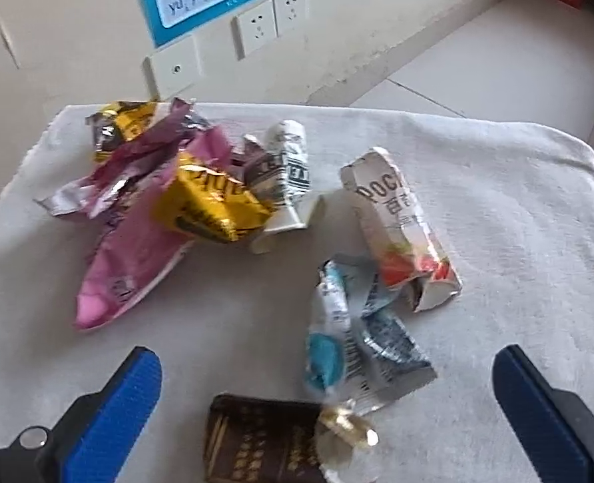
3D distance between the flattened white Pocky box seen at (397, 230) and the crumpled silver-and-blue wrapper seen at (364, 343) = 6.4 cm
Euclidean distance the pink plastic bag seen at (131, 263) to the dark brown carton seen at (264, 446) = 12.6 cm
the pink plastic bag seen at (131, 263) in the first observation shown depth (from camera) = 22.6 cm
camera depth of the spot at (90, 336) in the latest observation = 24.1 cm
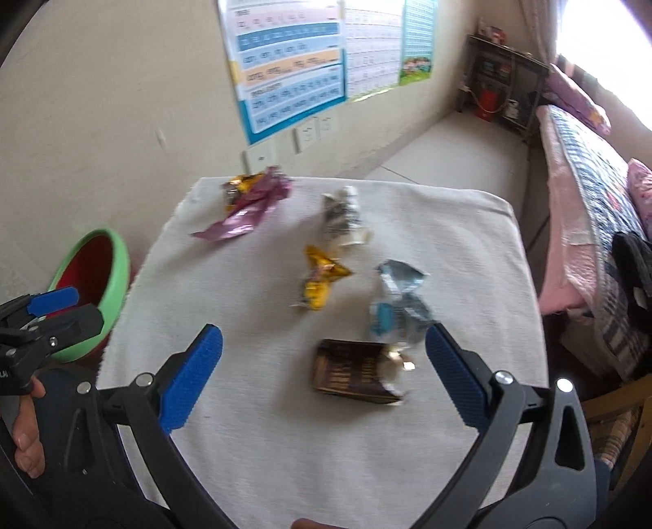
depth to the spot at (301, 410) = 19.2 cm
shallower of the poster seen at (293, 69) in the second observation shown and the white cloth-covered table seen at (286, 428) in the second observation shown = The white cloth-covered table
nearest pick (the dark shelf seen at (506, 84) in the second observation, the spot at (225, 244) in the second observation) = The spot at (225, 244) in the second observation
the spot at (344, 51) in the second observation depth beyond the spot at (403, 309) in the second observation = 36.6 cm
